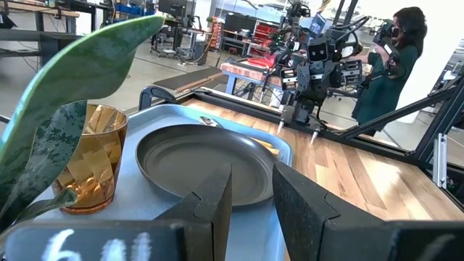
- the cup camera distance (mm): 255
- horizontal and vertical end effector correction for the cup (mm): 168 left and 75 down
